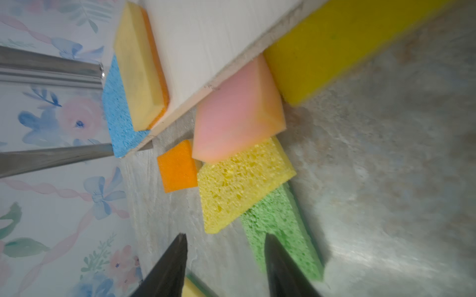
Operator: To swap the green sponge at 273,217 and the orange-faced sponge at 179,168, which way should someone at the camera slide the orange-faced sponge at 179,168, left or right?
Robot: right
Operator: A pointer held at the orange-faced sponge at 179,168 should indicate the green sponge at 273,217. Which way in the image does it aim horizontally, left or right?
Robot: right
Operator: Which of the green sponge at 273,217 or the orange-faced sponge at 179,168 leaves more empty space between itself and the top of the image?
Robot: the green sponge
